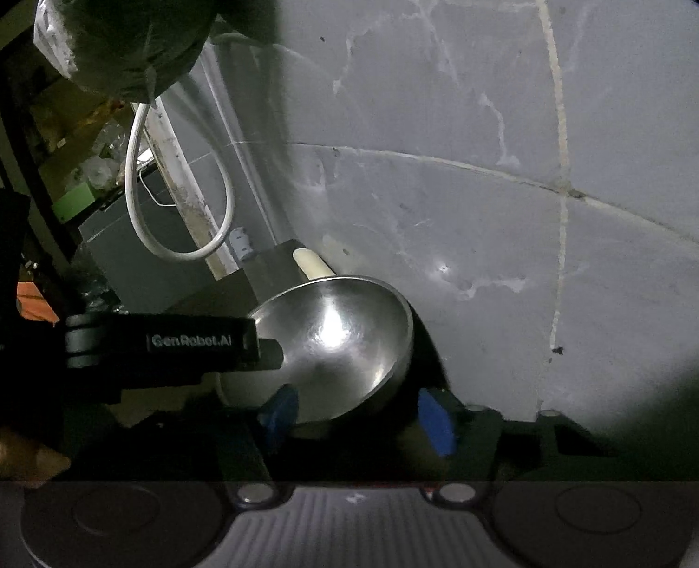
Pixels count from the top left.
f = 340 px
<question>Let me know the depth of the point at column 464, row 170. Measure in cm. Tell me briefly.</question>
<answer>Seen from the camera, the point at column 464, row 170 lies at a depth of 10.0cm.</answer>
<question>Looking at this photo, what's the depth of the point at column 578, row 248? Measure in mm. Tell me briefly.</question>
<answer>The range from the camera to the point at column 578, row 248 is 72mm.</answer>
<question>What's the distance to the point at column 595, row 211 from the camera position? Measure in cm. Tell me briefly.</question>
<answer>In this image, the depth of the point at column 595, row 211 is roughly 6.3cm.</answer>
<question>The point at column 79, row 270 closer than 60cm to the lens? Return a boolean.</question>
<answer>False</answer>
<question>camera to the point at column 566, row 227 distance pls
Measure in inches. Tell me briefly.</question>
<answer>In this image, the depth of the point at column 566, row 227 is roughly 2.9in.</answer>
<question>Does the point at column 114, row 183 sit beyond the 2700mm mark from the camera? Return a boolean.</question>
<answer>False</answer>
